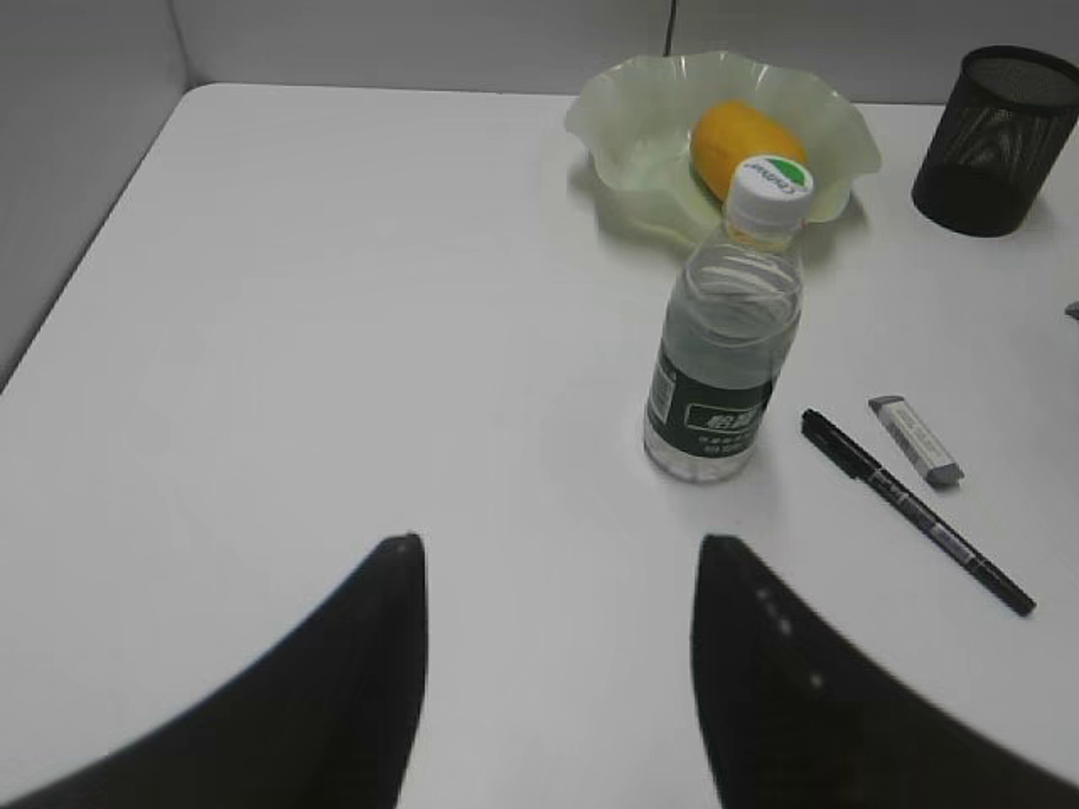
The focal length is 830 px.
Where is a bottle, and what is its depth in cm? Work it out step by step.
Pixel: (735, 299)
Edge pixels: (672, 298), (793, 338)
Size in the image = sqrt((793 - 672)**2 + (338 - 298)**2) = 127 px
Physical size ~ 5.4 cm
Depth = focal length * physical size / size in the image = 830 * 5.4 / 127 = 35.3 cm
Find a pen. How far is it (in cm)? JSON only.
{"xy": [833, 442], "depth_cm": 42.9}
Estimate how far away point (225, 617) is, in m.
0.361
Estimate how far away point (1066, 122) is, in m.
0.510
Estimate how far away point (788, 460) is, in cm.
42.8
